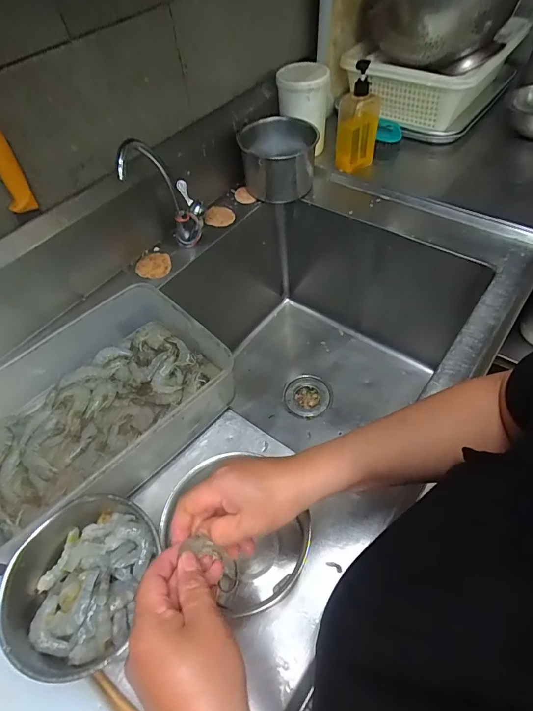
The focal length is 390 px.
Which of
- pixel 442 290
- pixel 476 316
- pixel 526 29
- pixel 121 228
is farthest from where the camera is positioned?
pixel 526 29

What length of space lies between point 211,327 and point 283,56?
755 mm

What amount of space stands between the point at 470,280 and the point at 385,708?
736mm

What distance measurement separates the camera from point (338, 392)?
992 millimetres

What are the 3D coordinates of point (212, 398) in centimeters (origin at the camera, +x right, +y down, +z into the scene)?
(-7.6, 6.1, 55.3)

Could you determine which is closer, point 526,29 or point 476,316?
point 476,316

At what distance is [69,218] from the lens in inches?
26.88

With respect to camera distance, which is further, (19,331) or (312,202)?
(312,202)

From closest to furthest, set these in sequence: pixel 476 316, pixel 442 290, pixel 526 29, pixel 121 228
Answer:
pixel 476 316
pixel 121 228
pixel 442 290
pixel 526 29

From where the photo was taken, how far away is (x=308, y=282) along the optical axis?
106.8cm

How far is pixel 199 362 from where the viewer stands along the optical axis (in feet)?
2.023

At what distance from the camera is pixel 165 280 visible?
0.791 m

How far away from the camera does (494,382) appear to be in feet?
1.239

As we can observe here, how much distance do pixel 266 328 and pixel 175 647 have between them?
0.911m

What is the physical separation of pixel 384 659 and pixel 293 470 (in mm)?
145

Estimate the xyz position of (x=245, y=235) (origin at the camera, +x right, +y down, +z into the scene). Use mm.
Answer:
(-55, -314, 1022)

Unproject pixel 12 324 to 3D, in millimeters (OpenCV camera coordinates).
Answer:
(-448, -55, 687)

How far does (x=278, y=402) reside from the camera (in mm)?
985

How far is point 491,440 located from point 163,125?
31.82 inches

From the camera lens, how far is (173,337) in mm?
644

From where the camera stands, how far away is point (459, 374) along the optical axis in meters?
0.595

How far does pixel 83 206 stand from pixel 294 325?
620 mm

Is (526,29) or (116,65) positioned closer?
(116,65)
